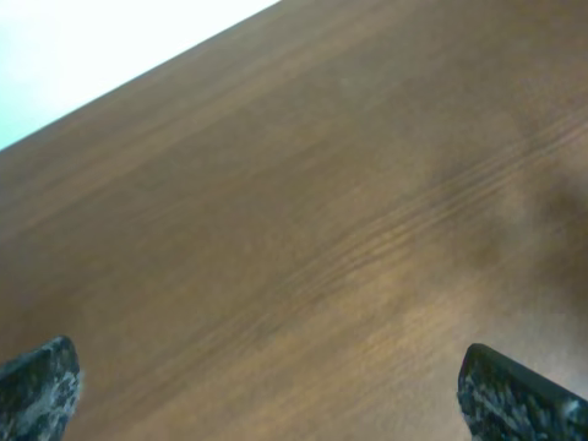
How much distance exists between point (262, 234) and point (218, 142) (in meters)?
0.144

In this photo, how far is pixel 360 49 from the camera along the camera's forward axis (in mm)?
547

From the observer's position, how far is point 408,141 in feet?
1.564

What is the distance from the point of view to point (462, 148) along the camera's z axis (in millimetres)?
465

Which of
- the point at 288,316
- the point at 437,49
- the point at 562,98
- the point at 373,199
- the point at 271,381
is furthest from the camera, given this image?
the point at 437,49

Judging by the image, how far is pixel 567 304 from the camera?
382 millimetres

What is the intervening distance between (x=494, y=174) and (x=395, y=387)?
0.254 metres

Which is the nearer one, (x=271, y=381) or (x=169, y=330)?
(x=271, y=381)

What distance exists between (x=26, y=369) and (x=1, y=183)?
1.874ft

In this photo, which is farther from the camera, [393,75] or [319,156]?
[393,75]

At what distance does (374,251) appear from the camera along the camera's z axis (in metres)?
0.424

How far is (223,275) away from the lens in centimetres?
43.1

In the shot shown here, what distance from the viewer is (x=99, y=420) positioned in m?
0.380

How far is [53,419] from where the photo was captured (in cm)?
8.2

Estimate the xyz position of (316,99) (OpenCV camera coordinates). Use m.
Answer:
(0.029, -0.156, 0.518)

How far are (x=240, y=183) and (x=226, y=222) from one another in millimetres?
53

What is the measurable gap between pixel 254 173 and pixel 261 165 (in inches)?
0.51

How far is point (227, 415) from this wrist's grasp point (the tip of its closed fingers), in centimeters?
31.9

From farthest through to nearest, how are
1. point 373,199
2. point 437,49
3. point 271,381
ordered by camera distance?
1. point 437,49
2. point 373,199
3. point 271,381

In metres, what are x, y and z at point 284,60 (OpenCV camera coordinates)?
(-0.013, -0.223, 0.554)

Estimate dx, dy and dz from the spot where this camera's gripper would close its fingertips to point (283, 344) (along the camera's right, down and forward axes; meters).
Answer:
(-0.005, 0.089, 0.298)

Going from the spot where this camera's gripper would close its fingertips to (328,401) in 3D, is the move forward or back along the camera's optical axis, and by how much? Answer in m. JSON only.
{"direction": "forward", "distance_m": 0.272}

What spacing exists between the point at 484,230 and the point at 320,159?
0.195m

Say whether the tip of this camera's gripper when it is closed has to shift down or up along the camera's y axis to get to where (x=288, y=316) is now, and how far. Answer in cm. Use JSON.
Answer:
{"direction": "down", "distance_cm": 6.4}

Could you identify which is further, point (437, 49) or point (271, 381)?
point (437, 49)

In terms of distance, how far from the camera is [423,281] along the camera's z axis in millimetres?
405

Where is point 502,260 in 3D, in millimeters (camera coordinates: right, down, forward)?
(209, 40, 406)
